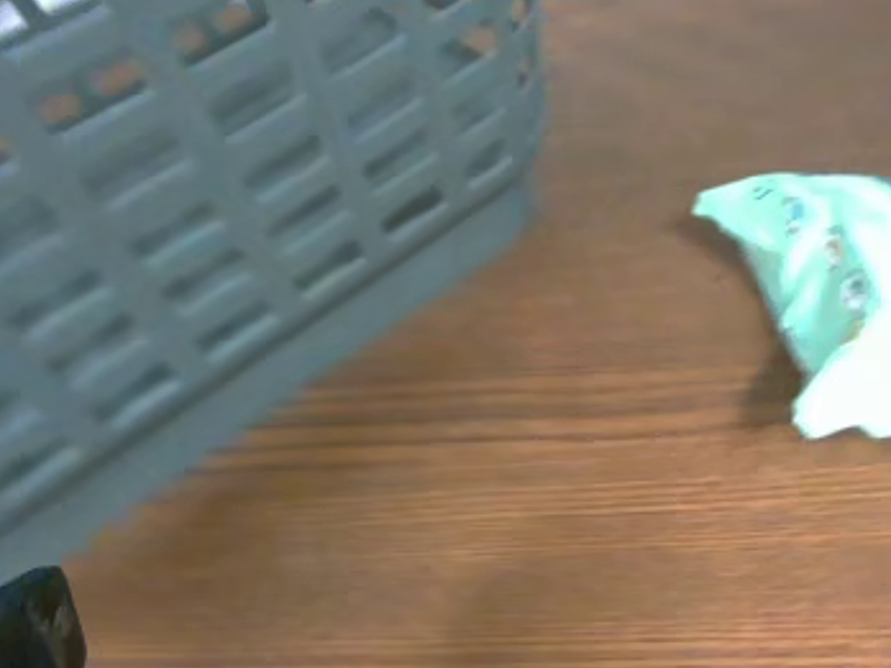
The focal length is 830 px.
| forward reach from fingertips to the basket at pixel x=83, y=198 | 14cm. |
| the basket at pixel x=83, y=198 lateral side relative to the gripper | Left. |
